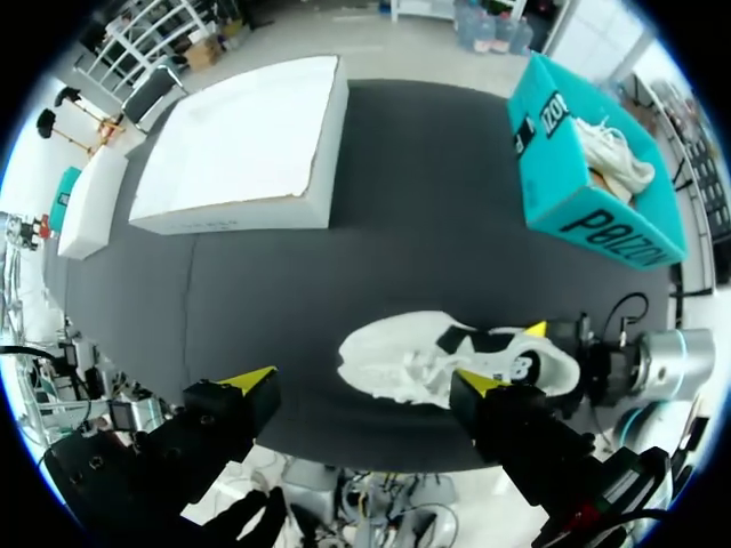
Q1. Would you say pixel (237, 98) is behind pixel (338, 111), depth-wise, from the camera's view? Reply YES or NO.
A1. YES.

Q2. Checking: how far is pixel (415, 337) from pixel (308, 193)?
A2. Approximately 19.4 cm.

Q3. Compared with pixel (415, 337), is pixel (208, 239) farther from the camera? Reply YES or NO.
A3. YES.

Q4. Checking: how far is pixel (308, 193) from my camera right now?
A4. Approximately 23.7 cm.

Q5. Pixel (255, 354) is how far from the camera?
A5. Approximately 32.5 cm.

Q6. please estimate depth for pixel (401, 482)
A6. Approximately 83.9 cm.

